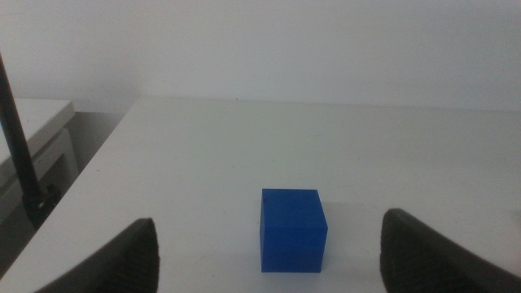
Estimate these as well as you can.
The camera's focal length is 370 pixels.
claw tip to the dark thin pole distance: 0.417 m
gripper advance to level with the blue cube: 0.144 m
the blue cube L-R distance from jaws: right: 0.022 m
